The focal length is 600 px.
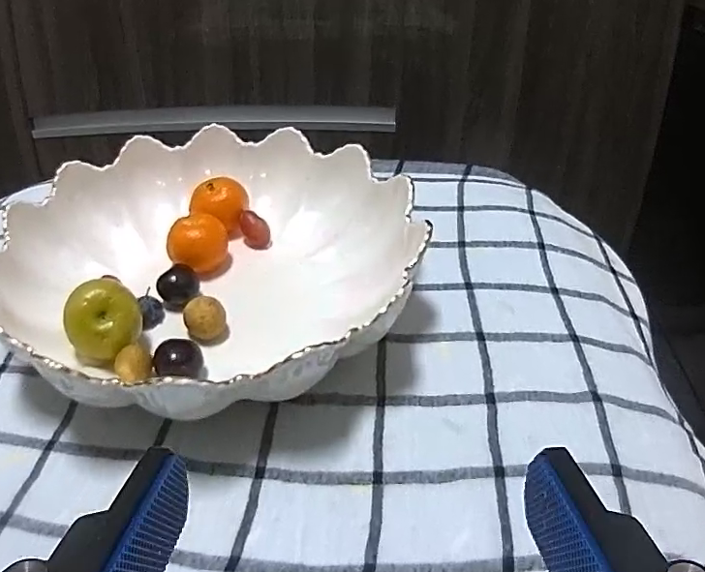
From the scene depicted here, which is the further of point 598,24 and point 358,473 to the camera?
point 598,24

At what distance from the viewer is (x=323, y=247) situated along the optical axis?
16.69 inches

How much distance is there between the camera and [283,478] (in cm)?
28.0

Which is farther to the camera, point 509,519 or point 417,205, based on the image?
point 417,205

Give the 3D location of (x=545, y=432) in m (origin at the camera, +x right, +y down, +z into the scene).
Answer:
(0.101, 0.077, 0.297)

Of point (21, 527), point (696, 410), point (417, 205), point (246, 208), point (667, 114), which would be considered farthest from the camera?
point (667, 114)

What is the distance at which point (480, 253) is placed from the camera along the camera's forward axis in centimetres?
43.7

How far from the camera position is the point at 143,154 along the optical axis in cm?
44.2

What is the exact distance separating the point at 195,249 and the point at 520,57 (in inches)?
23.27

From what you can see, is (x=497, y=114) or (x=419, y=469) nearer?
(x=419, y=469)

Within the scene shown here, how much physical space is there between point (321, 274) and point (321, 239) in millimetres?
34

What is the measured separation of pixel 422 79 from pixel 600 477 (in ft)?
2.153

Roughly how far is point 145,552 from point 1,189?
101.8cm

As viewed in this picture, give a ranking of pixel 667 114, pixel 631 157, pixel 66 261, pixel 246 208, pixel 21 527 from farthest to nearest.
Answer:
1. pixel 631 157
2. pixel 667 114
3. pixel 246 208
4. pixel 66 261
5. pixel 21 527

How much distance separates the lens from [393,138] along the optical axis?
0.856 m

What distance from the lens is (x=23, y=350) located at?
26.4 centimetres

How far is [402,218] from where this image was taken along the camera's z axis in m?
0.377

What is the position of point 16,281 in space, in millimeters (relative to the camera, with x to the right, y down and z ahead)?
(-211, -4, 336)

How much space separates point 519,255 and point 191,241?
0.770ft

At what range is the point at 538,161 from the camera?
0.867 metres

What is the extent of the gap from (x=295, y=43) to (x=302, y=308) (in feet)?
1.725

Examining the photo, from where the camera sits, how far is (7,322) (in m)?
0.290

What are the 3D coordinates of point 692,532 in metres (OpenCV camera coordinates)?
(0.161, 0.117, 0.234)
